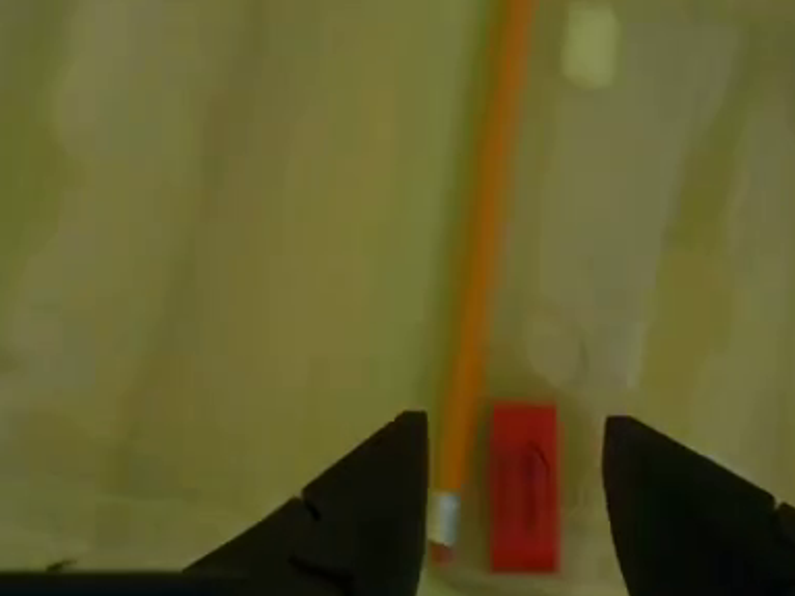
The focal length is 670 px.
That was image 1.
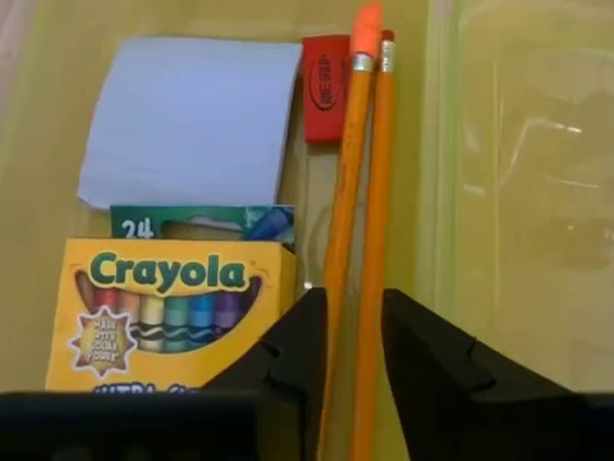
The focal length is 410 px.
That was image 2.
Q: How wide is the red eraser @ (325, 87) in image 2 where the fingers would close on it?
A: 17mm
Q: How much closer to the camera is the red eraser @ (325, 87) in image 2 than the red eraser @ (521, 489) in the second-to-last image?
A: 31mm
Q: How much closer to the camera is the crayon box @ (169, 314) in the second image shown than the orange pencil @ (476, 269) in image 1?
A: 77mm
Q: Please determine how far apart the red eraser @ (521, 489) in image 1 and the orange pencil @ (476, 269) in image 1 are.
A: 66mm
